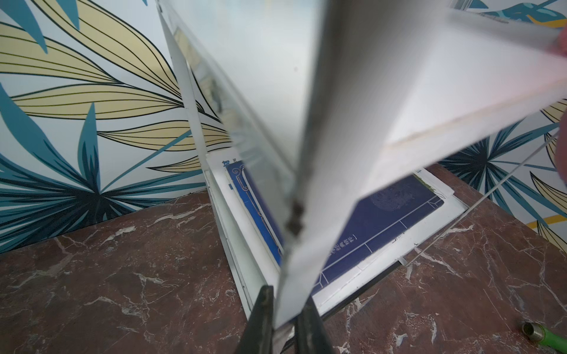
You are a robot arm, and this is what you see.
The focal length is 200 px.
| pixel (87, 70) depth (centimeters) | 27 |
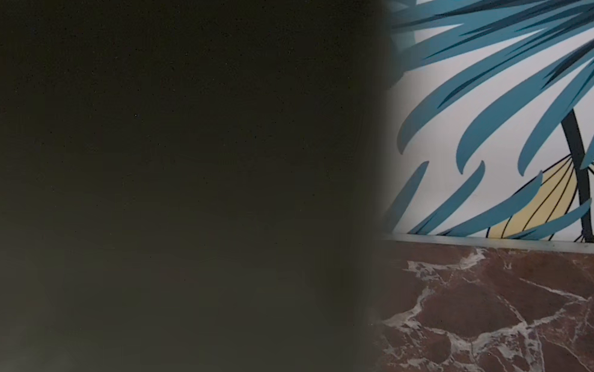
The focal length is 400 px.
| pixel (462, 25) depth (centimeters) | 36 |
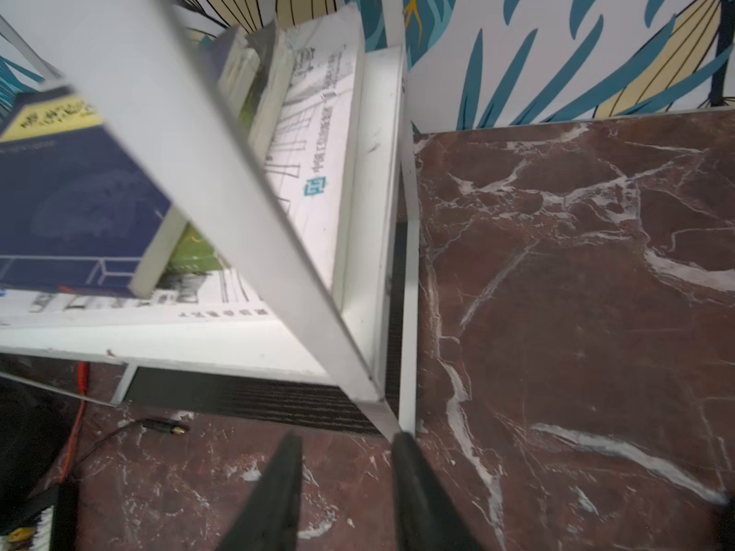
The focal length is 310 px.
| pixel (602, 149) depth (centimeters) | 35 |
